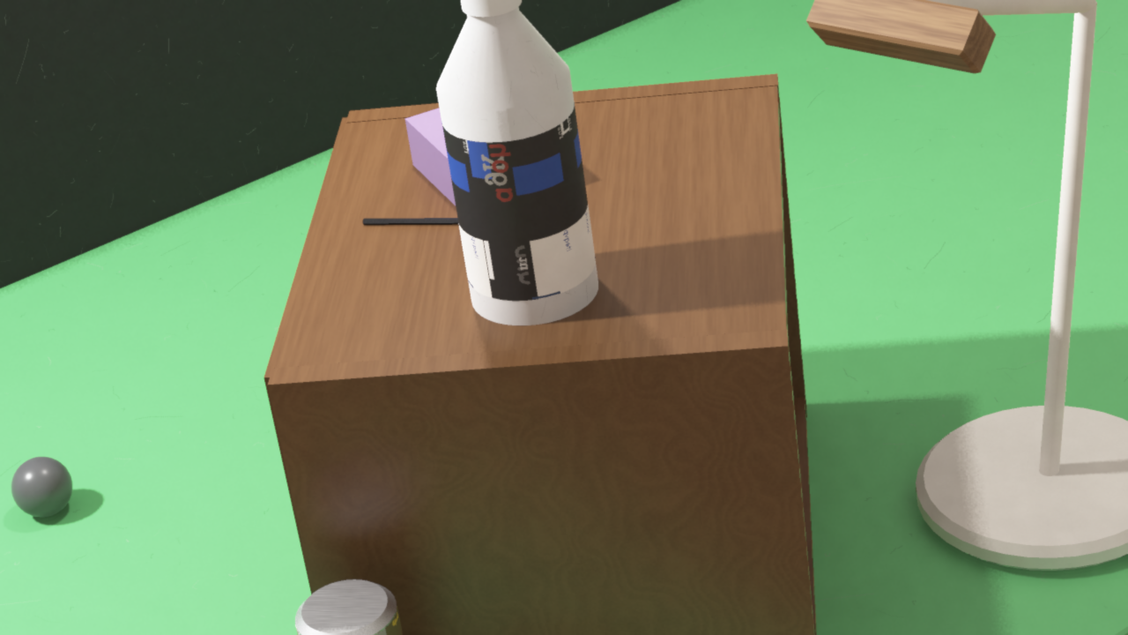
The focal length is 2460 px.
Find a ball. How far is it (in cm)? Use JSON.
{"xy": [41, 486], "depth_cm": 159.6}
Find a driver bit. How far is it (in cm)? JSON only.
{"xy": [411, 221], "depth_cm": 139.1}
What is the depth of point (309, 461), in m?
1.284
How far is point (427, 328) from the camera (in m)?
1.291
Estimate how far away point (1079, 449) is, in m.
1.510
